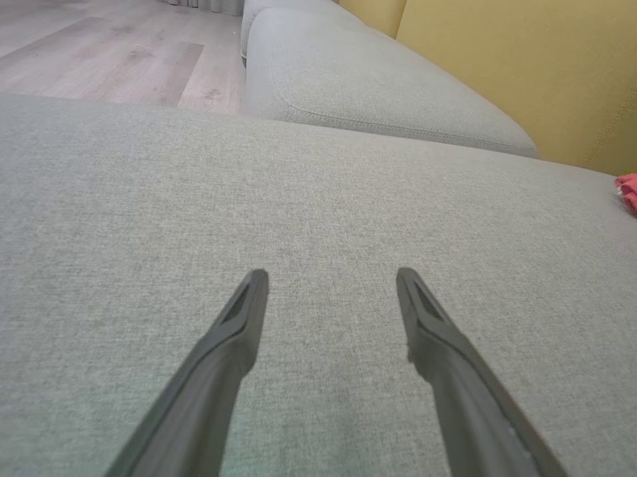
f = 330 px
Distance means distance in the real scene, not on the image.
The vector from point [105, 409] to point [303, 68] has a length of 63.1 centimetres.
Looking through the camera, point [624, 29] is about 54.3 centimetres away.
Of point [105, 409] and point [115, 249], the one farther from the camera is point [115, 249].
